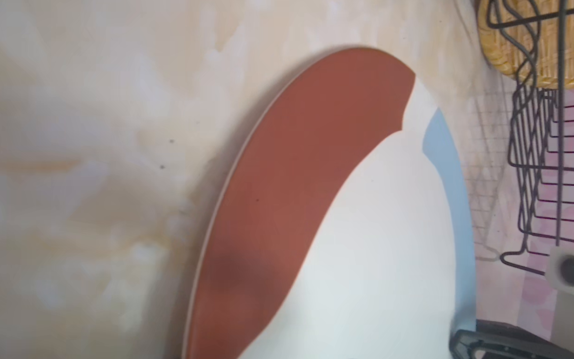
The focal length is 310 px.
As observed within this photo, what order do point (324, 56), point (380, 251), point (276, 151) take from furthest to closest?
point (380, 251) > point (324, 56) > point (276, 151)

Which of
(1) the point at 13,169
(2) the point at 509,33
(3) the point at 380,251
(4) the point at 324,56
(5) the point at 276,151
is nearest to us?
(1) the point at 13,169

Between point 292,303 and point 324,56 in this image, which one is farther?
point 324,56

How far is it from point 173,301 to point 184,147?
4.2cm

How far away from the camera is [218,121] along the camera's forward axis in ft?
0.32

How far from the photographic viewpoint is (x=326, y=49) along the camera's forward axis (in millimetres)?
134

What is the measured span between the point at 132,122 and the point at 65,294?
0.04 metres

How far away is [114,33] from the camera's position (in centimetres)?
7.4

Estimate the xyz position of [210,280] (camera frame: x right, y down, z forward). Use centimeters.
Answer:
(-2.3, 2.8, 8.8)

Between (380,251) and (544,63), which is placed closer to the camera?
(380,251)

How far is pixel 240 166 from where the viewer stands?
95 mm

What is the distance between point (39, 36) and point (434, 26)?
0.22 metres

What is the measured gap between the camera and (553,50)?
28.4 cm

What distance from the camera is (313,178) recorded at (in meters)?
0.12

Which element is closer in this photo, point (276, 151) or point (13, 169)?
point (13, 169)

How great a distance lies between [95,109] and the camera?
0.07m

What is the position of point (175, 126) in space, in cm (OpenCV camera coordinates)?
(-3.2, -1.4, 8.6)

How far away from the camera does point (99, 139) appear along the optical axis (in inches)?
2.85

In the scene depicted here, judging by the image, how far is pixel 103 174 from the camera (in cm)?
7.3

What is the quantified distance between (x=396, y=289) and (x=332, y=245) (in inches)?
2.67

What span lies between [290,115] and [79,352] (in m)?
0.09

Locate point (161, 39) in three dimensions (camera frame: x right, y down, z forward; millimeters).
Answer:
(-34, -34, 82)

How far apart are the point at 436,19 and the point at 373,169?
0.12 m
